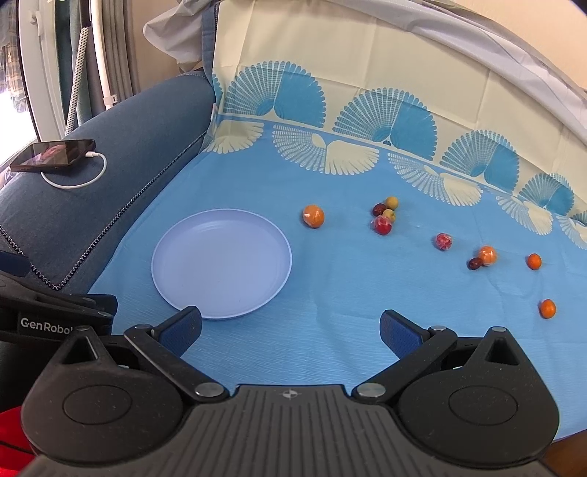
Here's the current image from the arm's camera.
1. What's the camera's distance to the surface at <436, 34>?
44.4 centimeters
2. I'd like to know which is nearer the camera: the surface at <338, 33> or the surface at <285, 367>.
The surface at <285, 367>
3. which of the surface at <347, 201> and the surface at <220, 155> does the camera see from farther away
The surface at <220, 155>
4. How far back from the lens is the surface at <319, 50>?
54.7 centimeters
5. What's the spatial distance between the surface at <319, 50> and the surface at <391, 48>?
17.9 centimeters
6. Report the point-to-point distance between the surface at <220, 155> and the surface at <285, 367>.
50.4 centimeters
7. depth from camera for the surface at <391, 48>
50.8 centimeters
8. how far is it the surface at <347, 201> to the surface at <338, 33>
43.1 centimeters
